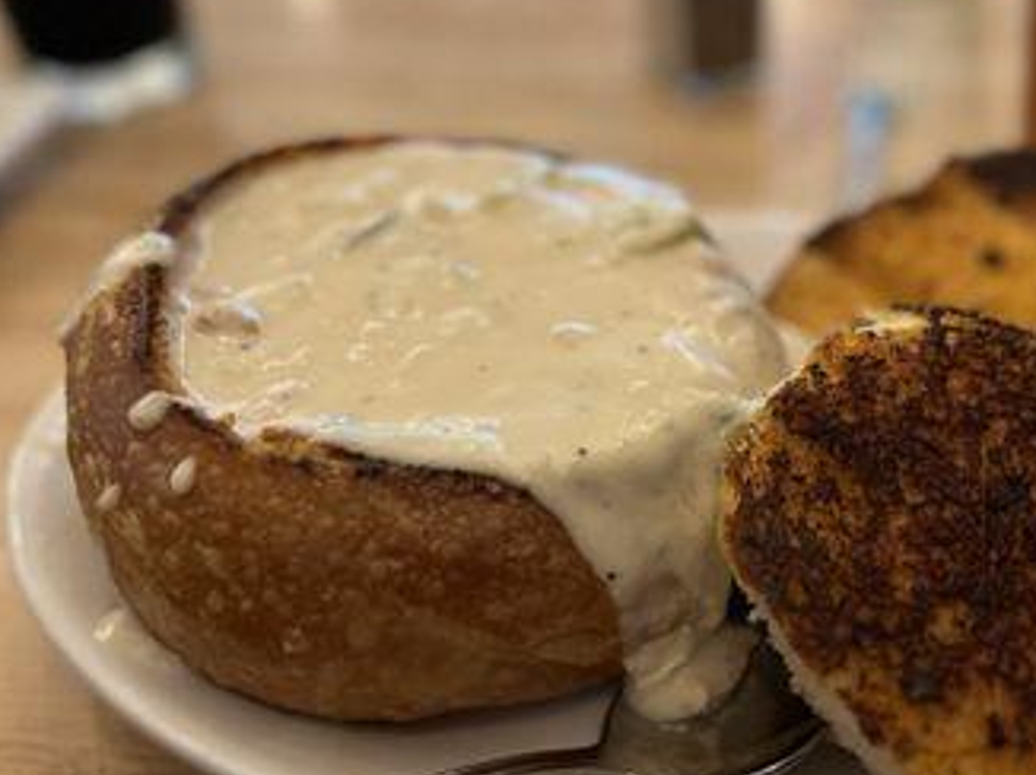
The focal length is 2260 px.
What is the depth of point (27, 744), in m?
0.493
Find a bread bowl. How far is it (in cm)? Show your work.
Position in the image: (421, 455)
Endpoints: (71, 404), (719, 443)
Apparent span = sqrt((719 - 71)^2 + (443 - 404)^2) = 649 px
Actual span ≈ 13.5 cm
Depth = focal length * actual span / apparent span = 2260 * 13.5 / 649 = 47.0 cm
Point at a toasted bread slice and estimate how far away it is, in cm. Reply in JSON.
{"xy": [1015, 570], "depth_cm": 44.6}
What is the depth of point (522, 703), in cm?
47.7
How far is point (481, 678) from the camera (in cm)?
46.6
